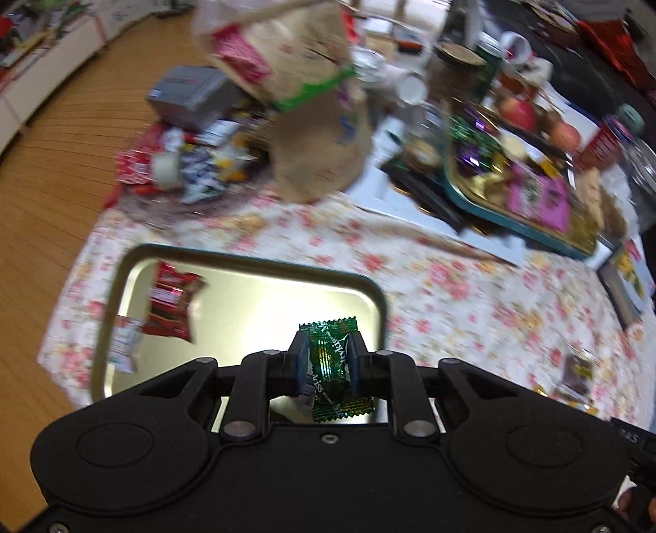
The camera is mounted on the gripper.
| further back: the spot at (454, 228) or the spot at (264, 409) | the spot at (454, 228) |
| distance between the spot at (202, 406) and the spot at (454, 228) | 336 millimeters |
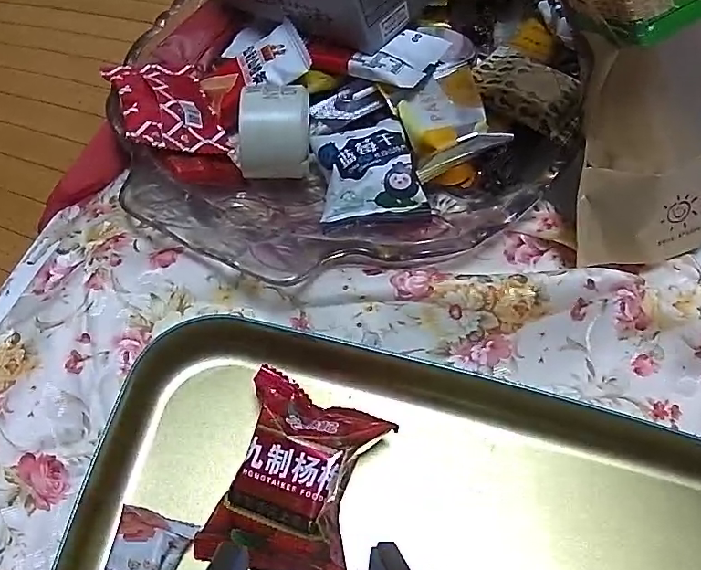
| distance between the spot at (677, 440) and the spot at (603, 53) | 165 millimeters |
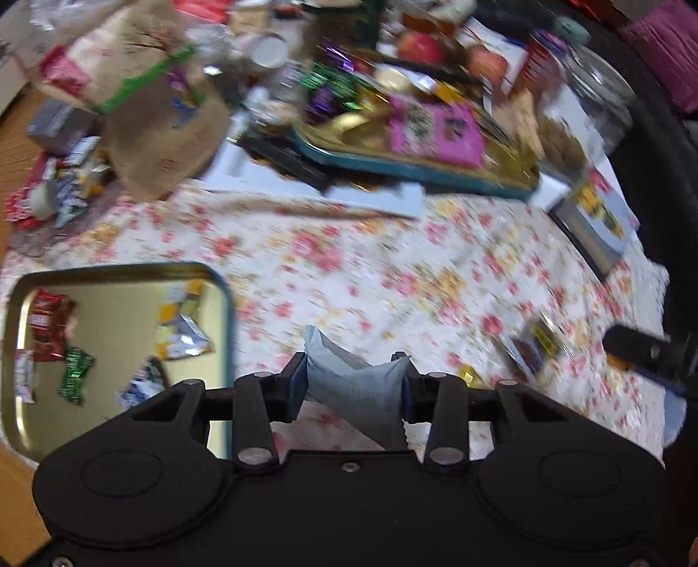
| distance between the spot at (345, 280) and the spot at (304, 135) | 144 millimeters |
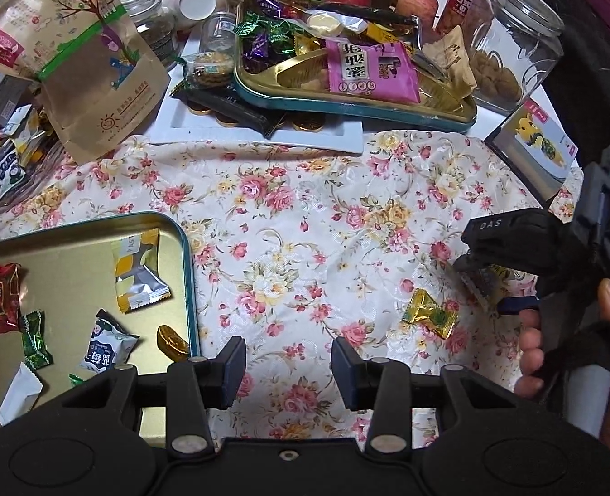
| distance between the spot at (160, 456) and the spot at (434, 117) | 393 millimeters |
